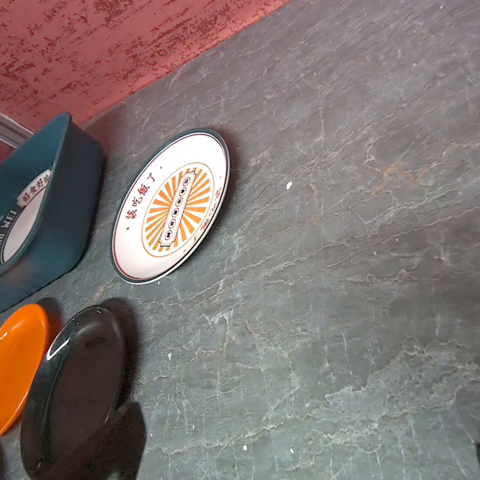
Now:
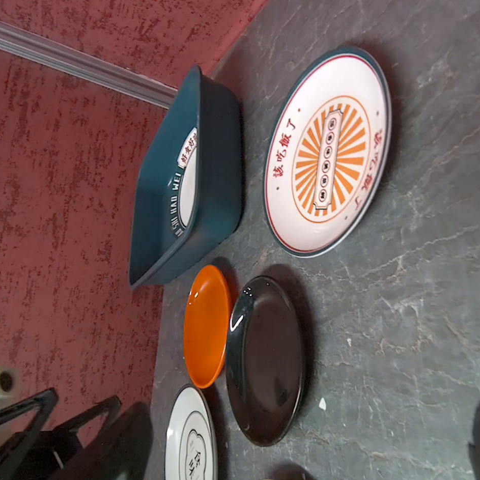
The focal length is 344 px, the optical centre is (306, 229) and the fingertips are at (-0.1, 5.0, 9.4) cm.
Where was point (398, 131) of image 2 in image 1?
[233, 191]
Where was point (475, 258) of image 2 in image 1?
[269, 276]
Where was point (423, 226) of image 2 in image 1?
[240, 257]
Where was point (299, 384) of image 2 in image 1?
[109, 409]
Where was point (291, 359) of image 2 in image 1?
[108, 386]
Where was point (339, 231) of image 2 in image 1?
[175, 260]
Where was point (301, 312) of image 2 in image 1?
[129, 338]
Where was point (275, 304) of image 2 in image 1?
[102, 331]
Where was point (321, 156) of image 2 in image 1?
[172, 204]
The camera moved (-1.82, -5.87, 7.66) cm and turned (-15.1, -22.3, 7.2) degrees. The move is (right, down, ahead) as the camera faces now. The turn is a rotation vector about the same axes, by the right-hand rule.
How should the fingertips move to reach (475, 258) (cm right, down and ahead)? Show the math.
Match in image 1: (269, 276)
Lens distortion: small
Corrected for the turn = (269, 276) rotated by (15.1, 22.3, -7.2) degrees = (407, 180)
Shift in y = 180 - 258 = -78 px
Pixels from centre = 180 - 229 = -49 px
Depth = (focal length × move down - pixels from centre × move ahead) / shift = (344 × (-5.87) - (-49) × 7.66) / (-78) = (-2019.28 - (-375.34)) / (-78) = -1643.94 / (-78) = 21.1 cm
Right of the camera = (x - centre x) × depth / focal length = (475 - 306) × 21.1 / 344 = 10.4 cm
Down from the camera = (y - centre y) × depth / focal length = (258 - 229) × 21.1 / 344 = 1.8 cm
From the fingertips = (right, down, depth) - fingertips = (10.4, 1.8, 21.1) - (-0.1, 5.0, 9.4) = (10.5, -3.2, 11.7) cm
Between the fingers? no
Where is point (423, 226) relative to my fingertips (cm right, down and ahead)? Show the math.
Match in image 1: (240, 257)
Lens distortion: small
Corrected for the turn = (240, 257) rotated by (15.1, 22.3, -7.2) degrees = (374, 164)
Shift in y = 164 - 226 = -62 px
Pixels from centre = 164 - 229 = -65 px
Depth = (focal length × move down - pixels from centre × move ahead) / shift = (344 × (-5.87) - (-65) × 7.66) / (-62) = (-2019.28 - (-497.9)) / (-62) = -1521.38 / (-62) = 24.5 cm
Right of the camera = (x - centre x) × depth / focal length = (423 - 306) × 24.5 / 344 = 8.3 cm
Down from the camera = (y - centre y) × depth / focal length = (226 - 229) × 24.5 / 344 = -0.2 cm
From the fingertips = (right, down, depth) - fingertips = (8.3, -0.2, 24.5) - (-0.1, 5.0, 9.4) = (8.4, -5.2, 15.1) cm
Between the fingers? no
